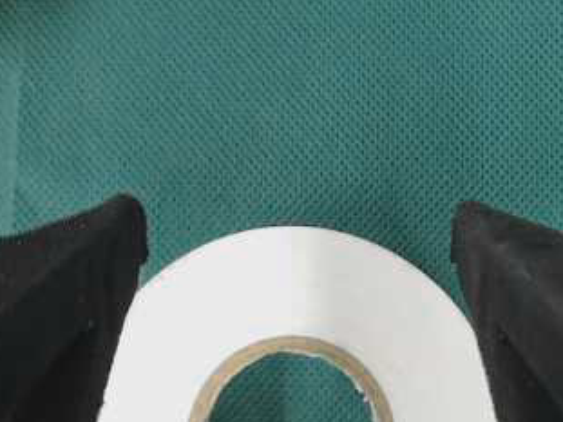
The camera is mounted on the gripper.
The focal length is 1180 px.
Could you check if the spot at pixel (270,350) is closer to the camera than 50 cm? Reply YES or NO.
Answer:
YES
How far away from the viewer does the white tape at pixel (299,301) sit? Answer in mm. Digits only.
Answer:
212
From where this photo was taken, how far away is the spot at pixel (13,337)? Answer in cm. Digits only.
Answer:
10.7
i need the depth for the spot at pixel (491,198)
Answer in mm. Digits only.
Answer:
230
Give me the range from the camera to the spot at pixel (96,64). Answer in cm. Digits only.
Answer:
23.4
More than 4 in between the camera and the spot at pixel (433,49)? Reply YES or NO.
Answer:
YES
